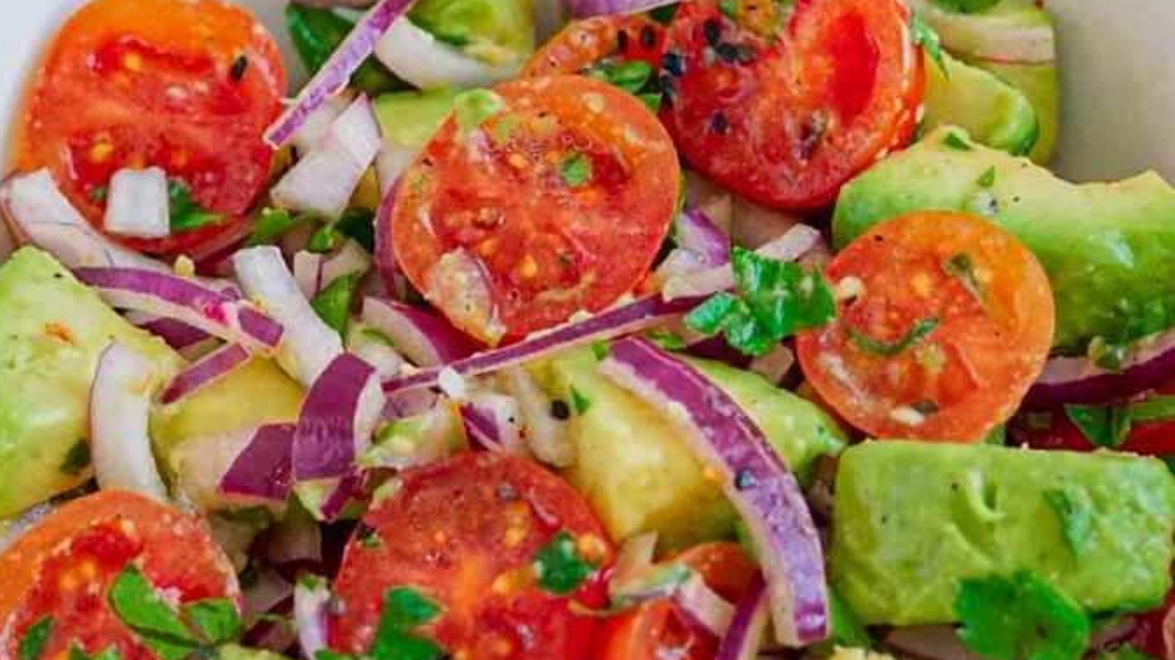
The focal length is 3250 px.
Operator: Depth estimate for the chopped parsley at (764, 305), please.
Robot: About 31.9 cm
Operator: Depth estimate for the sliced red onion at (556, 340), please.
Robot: About 31.7 cm
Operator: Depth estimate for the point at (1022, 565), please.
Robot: About 29.5 cm
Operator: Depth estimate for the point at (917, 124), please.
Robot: About 34.0 cm
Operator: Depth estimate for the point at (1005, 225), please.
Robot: About 32.0 cm
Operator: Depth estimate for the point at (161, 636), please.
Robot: About 30.5 cm
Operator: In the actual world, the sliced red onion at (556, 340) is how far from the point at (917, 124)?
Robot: About 4.9 cm
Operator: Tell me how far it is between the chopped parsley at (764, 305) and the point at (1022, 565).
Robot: About 3.9 cm
